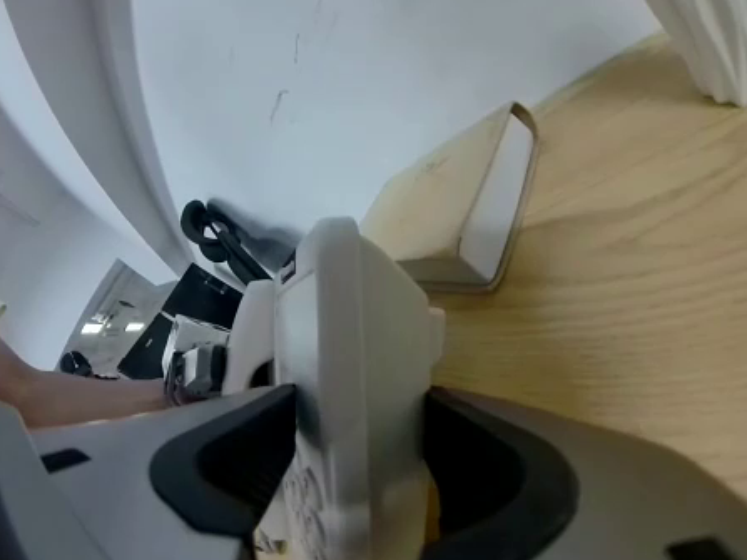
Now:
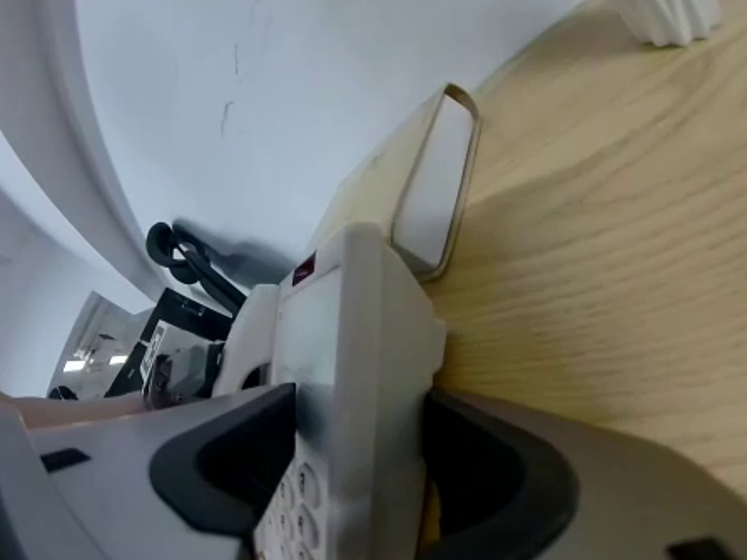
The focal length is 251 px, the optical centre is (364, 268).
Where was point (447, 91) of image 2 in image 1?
[512, 109]
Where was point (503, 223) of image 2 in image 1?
[558, 249]
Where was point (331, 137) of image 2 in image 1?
[383, 136]
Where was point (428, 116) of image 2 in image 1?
[495, 133]
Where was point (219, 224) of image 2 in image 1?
[255, 208]
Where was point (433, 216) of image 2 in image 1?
[493, 232]
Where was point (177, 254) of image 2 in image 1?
[209, 233]
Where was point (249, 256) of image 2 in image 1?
[280, 242]
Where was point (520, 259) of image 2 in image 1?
[571, 286]
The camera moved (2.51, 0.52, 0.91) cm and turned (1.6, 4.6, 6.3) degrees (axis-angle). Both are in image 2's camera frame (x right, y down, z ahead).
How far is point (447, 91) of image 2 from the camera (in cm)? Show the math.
In image 1: (512, 109)
Lens distortion: too large to triangulate
Estimated depth ~ 17.1 cm
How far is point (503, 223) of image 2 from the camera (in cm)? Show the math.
In image 1: (558, 249)
Lens distortion: too large to triangulate
Estimated depth ~ 12.6 cm
